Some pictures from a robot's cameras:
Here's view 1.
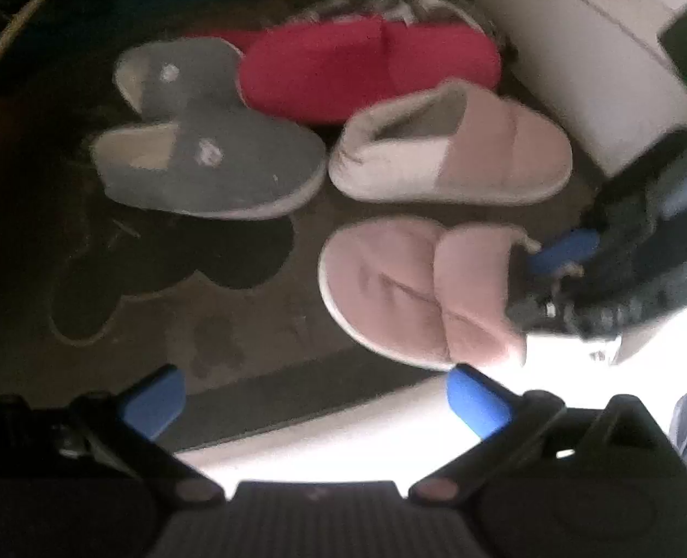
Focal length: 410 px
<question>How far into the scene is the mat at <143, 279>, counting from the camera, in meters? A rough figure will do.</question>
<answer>0.37</answer>
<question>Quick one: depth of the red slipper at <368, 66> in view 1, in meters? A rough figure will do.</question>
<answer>0.35</answer>
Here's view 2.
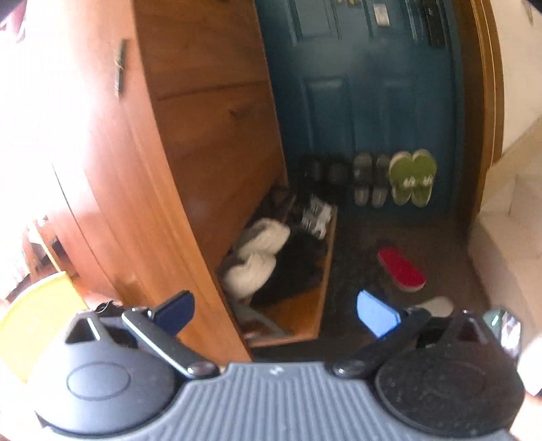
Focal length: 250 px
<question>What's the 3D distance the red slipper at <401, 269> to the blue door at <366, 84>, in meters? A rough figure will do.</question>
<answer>0.79</answer>
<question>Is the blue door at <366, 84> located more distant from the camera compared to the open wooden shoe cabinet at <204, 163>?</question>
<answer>Yes</answer>
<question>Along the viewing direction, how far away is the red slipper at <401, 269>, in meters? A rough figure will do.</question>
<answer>0.88</answer>
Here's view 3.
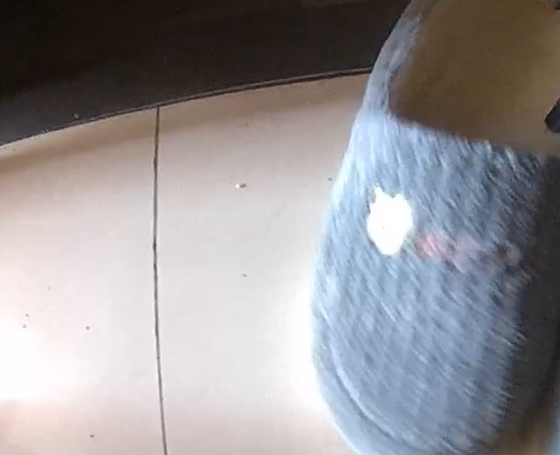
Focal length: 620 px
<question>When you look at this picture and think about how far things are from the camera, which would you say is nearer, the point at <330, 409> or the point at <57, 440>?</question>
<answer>point at <330, 409></answer>
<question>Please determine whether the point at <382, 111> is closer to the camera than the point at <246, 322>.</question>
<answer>Yes</answer>
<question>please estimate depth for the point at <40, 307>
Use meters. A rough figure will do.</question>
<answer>0.35</answer>
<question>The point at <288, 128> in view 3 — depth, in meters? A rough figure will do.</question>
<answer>0.34</answer>
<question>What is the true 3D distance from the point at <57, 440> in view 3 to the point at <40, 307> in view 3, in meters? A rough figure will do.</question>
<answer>0.08</answer>
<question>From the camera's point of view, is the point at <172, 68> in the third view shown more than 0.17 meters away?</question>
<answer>Yes</answer>
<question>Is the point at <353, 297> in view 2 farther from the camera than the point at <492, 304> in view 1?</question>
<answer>Yes</answer>
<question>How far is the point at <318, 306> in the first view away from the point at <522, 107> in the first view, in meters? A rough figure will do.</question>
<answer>0.29</answer>
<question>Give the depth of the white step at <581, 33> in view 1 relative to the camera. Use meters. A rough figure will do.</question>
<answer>0.35</answer>
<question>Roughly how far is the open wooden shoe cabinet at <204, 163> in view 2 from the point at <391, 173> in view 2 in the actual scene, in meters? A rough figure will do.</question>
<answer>0.87</answer>
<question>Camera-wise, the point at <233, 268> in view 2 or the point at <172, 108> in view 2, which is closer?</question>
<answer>point at <172, 108> in view 2</answer>
